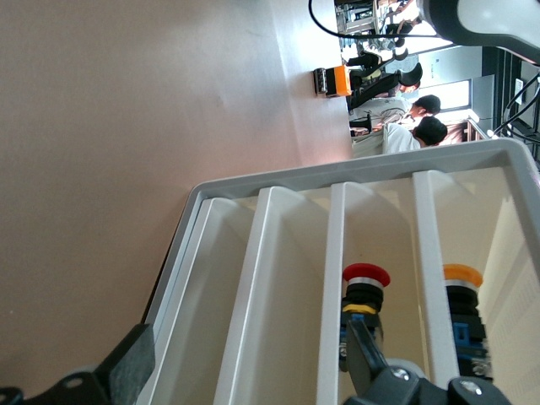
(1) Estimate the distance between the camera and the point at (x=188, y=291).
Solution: 27.9 centimeters
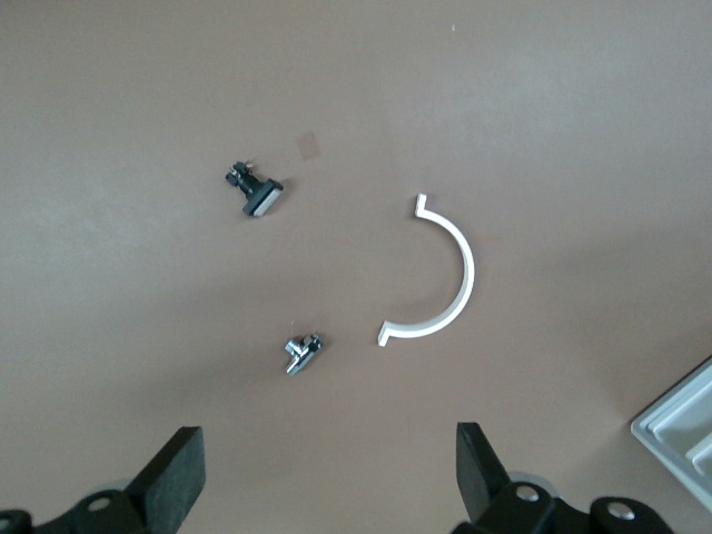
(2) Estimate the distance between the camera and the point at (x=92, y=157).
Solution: 52.6 centimeters
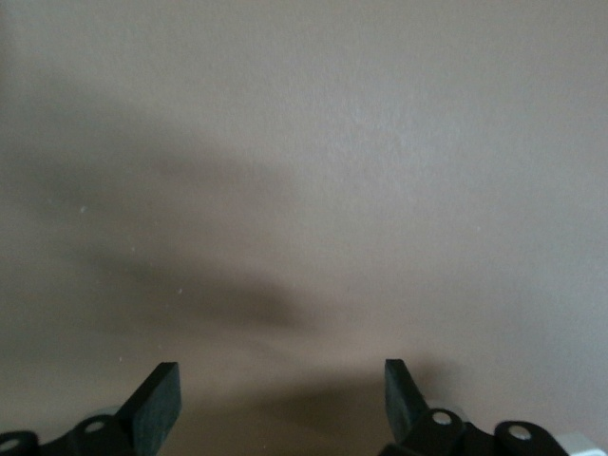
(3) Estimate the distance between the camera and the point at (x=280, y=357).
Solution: 21.5 centimeters
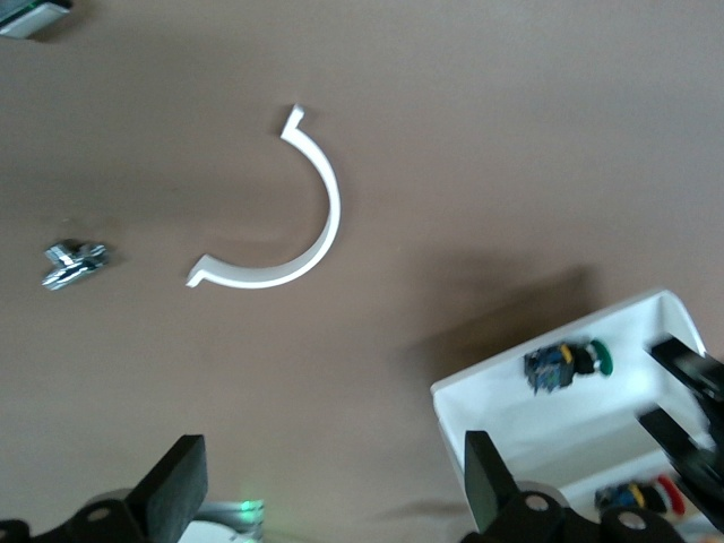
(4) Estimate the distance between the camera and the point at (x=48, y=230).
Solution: 38.8 centimeters
